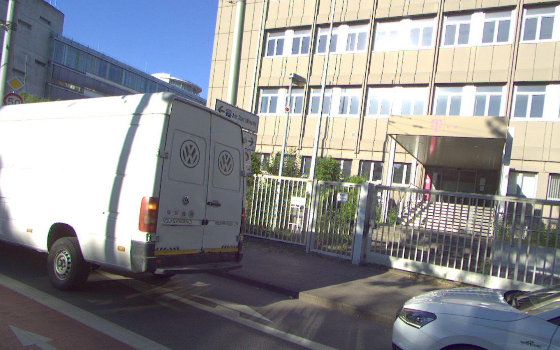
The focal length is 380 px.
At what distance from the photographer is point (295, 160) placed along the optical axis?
85.5 feet

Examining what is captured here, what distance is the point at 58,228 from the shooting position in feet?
18.2

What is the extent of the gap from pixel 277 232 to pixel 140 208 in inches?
290

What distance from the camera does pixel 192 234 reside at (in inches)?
199

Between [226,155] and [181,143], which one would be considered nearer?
[181,143]

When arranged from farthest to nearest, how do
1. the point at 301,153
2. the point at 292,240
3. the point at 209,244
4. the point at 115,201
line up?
the point at 301,153 → the point at 292,240 → the point at 209,244 → the point at 115,201

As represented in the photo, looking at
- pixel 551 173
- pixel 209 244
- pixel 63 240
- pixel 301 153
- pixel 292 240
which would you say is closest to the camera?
pixel 209 244

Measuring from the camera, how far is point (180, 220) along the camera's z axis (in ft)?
15.9

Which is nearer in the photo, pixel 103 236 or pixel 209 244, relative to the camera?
pixel 103 236

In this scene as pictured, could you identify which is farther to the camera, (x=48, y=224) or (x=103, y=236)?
(x=48, y=224)

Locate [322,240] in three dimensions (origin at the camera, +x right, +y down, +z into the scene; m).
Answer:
(1.35, 2.00, 12.01)

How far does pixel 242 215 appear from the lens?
5914 millimetres

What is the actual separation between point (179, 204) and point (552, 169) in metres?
24.1

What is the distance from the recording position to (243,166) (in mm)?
5949

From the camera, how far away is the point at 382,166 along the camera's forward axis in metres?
31.6

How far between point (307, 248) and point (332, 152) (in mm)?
18959

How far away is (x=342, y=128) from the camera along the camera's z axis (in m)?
28.7

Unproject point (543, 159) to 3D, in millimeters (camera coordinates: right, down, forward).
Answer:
(15612, -925, 21997)

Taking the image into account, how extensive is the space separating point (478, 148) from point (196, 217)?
15914mm

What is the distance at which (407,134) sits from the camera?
646 inches

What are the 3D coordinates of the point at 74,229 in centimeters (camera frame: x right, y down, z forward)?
(-264, 69, 507)

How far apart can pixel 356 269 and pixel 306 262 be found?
46.9 inches

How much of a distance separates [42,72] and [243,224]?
6842 centimetres
